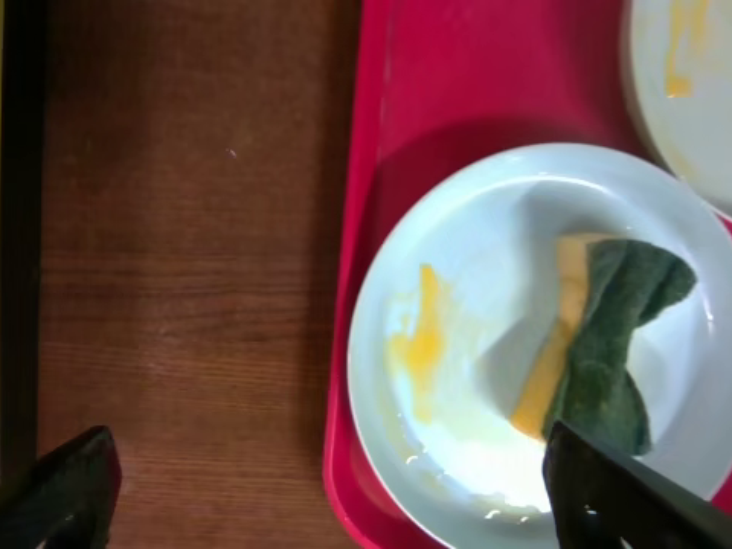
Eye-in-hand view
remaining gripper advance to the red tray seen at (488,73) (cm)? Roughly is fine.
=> The red tray seen at (488,73) is 18 cm ahead.
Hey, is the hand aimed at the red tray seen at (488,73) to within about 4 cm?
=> No
